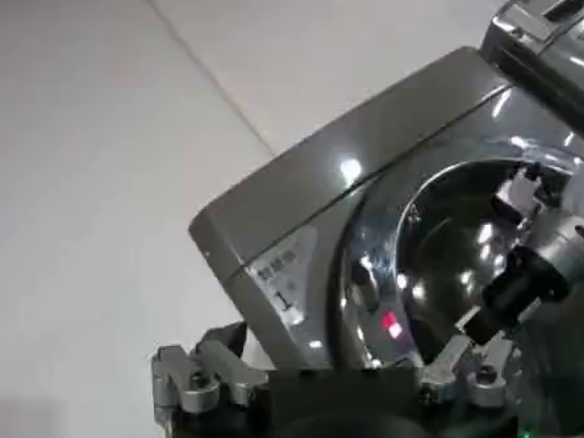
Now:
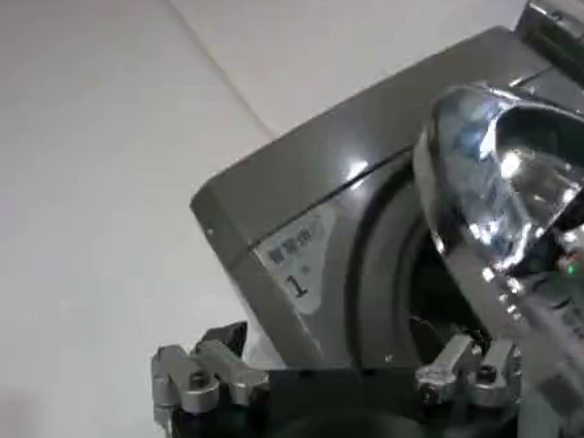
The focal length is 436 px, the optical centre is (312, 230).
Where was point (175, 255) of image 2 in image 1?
[179, 263]
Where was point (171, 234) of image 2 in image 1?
[175, 244]
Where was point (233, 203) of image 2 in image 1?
[226, 227]
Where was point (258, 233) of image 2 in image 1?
[249, 253]
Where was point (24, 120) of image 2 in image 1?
[29, 139]
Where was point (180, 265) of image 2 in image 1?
[185, 272]
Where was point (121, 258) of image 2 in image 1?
[129, 268]
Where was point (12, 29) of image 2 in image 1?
[13, 51]
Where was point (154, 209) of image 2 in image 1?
[157, 220]
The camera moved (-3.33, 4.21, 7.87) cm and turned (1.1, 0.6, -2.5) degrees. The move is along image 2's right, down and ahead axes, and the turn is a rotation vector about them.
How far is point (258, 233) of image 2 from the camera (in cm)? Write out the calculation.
Match in image 1: (249, 253)
Lens distortion: small
Without the rotation = (249, 253) rotated by (-1.1, -0.6, 2.5) degrees = (243, 259)
Shift in y = 259 - 233 = 26 px
Pixels from centre = 259 - 230 = 29 px
Depth = (focal length · move down - pixels from centre · move ahead) / shift = (436 · 4.21 - 29 · 7.87) / 26 = (1835.56 - 228.23) / 26 = 1607.33 / 26 = 61.8 cm
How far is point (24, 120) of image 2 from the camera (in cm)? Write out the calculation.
Match in image 1: (29, 139)
Lens distortion: small
Without the rotation = (29, 139) rotated by (-1.1, -0.6, 2.5) degrees = (28, 135)
Shift in y = 135 - 120 = 15 px
Pixels from centre = 135 - 230 = -95 px
Depth = (focal length · move down - pixels from centre · move ahead) / shift = (436 · 4.21 - (-95) · 7.87) / 15 = (1835.56 - (-747.65)) / 15 = 2583.21 / 15 = 172.2 cm
